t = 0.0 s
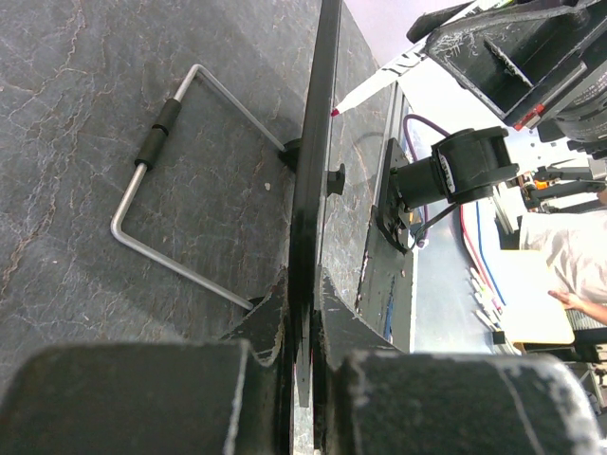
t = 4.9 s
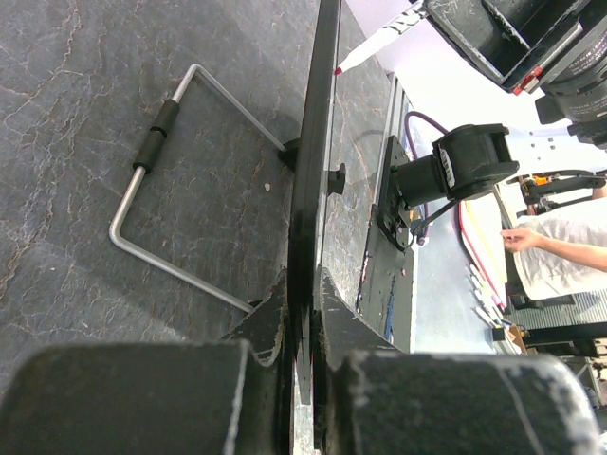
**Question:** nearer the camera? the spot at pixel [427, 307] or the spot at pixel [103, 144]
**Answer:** the spot at pixel [103, 144]

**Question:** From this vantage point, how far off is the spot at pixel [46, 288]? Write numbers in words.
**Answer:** six inches

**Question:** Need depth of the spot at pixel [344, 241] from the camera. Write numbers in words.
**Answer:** fifteen inches

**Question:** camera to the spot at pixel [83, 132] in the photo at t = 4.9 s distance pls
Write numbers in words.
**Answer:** eight inches

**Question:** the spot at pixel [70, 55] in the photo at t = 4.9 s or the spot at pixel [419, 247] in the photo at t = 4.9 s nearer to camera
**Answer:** the spot at pixel [70, 55] in the photo at t = 4.9 s

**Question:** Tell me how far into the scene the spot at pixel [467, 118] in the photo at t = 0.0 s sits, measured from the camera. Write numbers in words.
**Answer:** thirty-two inches

